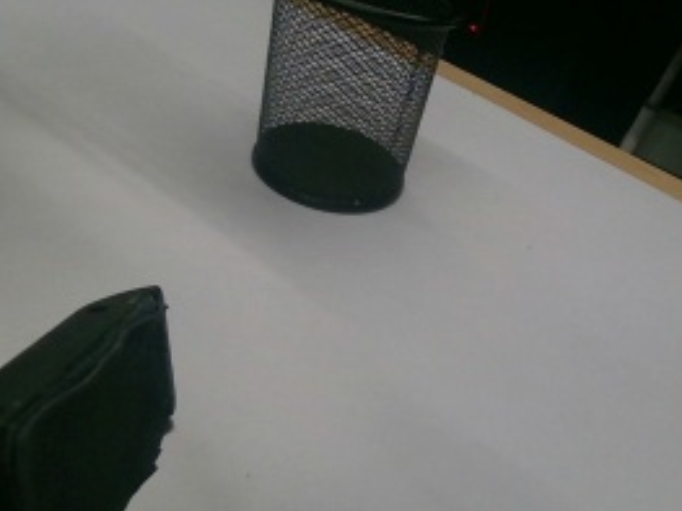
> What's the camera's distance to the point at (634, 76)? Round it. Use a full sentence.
The depth of the point at (634, 76) is 1.49 m.
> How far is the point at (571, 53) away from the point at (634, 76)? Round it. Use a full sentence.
The distance of the point at (571, 53) from the point at (634, 76) is about 0.18 m.
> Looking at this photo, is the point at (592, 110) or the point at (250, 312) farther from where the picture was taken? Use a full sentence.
Of the point at (592, 110) and the point at (250, 312), the one sitting further away is the point at (592, 110).
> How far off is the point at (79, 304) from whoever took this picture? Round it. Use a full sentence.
As far as I can tell, the point at (79, 304) is 0.21 m from the camera.
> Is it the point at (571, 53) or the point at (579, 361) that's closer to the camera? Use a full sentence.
In the depth comparison of the point at (571, 53) and the point at (579, 361), the closer one is the point at (579, 361).
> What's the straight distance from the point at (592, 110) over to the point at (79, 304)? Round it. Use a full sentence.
The point at (79, 304) lies at a distance from the point at (592, 110) of about 1.66 m.
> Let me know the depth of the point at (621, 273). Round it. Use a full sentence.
The scene depth at the point at (621, 273) is 0.29 m.
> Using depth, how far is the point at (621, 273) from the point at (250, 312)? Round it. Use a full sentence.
The Euclidean distance from the point at (621, 273) to the point at (250, 312) measures 0.20 m.
